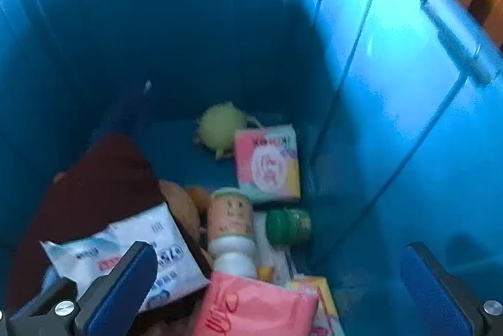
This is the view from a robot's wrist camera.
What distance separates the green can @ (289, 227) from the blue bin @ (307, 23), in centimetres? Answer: 21.3 cm
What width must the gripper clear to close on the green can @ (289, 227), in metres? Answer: 0.047 m
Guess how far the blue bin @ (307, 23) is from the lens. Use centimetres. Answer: 29.1 cm
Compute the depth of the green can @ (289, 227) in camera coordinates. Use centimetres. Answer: 29.6 cm
